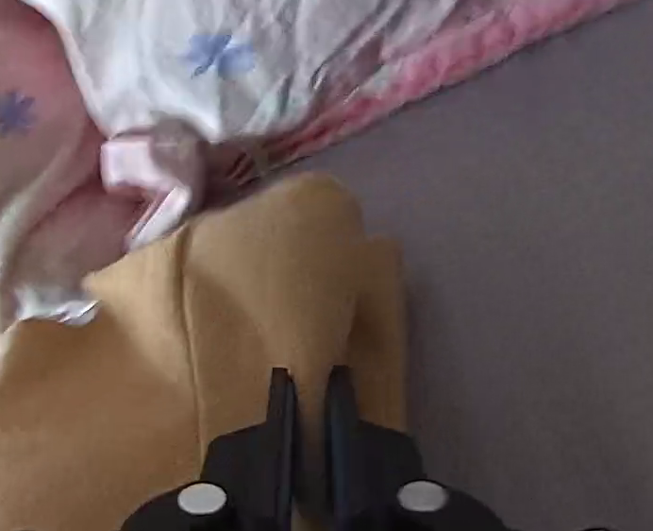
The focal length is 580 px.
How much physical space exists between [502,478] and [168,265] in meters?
0.114

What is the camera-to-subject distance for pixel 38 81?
0.776 ft

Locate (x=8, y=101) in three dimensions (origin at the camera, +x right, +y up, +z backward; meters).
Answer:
(-0.146, 0.074, -0.230)

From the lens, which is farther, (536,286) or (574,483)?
(536,286)

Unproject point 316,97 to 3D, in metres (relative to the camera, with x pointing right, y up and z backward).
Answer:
(-0.004, 0.064, -0.217)

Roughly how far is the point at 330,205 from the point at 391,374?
4.8 centimetres

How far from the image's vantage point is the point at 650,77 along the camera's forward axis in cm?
16.4

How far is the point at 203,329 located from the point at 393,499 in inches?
3.23

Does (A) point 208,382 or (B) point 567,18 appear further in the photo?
(B) point 567,18

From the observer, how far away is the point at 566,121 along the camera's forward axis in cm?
17.7

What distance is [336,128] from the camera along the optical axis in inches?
9.46

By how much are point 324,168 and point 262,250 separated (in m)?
0.092

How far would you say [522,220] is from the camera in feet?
0.559

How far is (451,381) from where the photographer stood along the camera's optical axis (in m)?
0.159

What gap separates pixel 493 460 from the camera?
5.54 inches

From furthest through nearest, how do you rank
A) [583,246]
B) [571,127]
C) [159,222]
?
[159,222] > [571,127] > [583,246]

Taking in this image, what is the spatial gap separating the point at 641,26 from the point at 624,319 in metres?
0.113

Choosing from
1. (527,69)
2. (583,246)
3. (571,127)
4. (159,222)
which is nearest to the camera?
(583,246)

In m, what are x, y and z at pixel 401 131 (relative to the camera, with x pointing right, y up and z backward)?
(0.029, 0.052, -0.221)

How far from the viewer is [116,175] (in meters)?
0.242

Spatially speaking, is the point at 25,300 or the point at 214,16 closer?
the point at 214,16

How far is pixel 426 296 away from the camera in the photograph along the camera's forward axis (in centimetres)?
17.8

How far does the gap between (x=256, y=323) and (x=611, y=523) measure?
0.101 meters
